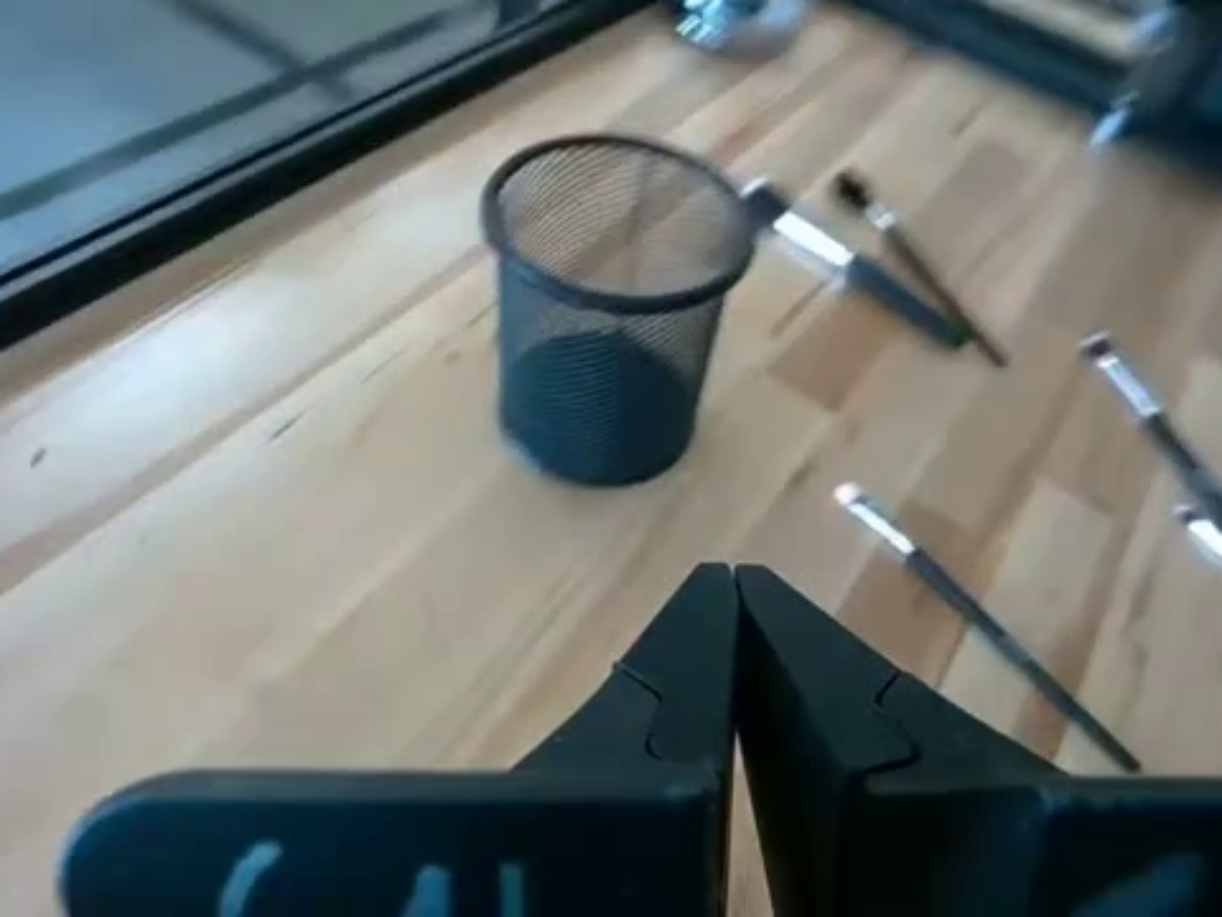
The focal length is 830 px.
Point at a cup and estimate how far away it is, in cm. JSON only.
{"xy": [609, 312], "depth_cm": 24.2}
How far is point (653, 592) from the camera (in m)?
0.295
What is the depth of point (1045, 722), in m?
0.288
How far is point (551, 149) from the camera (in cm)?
28.3
